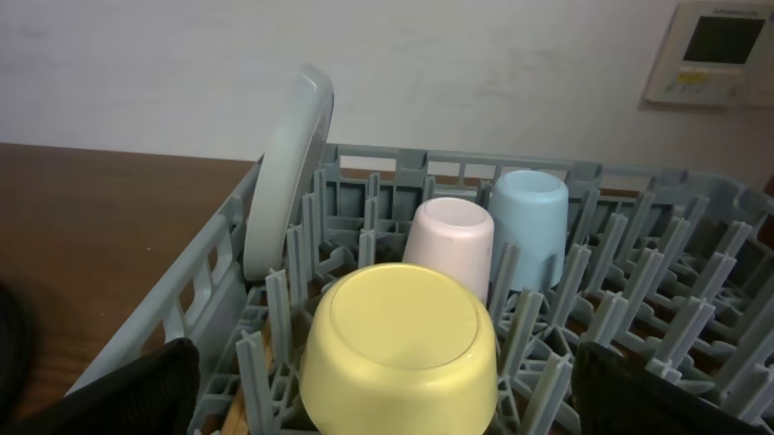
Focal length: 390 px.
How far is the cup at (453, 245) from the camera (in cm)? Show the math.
Real size ~ 6.1 cm
Endpoints: (410, 233), (492, 256)
Size in the image = sqrt((492 - 410)**2 + (256 - 233)**2) = 85 px
Depth = focal length * real size / size in the image = 390 * 6.1 / 85 = 28.0 cm
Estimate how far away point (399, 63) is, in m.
0.55
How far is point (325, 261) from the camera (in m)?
0.38
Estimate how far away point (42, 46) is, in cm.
56.5
